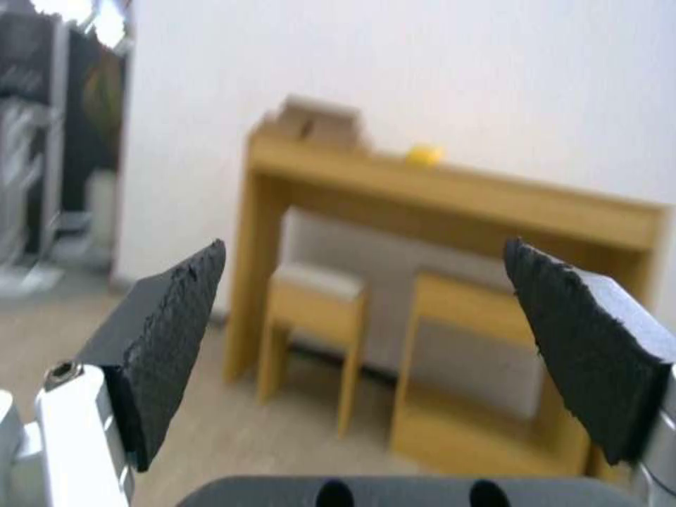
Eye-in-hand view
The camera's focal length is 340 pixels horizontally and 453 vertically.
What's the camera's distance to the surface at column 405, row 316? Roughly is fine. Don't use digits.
five feet
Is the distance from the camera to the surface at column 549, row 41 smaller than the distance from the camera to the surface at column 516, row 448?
no
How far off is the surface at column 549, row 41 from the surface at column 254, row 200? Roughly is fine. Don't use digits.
four feet
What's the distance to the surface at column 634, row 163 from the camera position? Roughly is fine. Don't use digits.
four feet
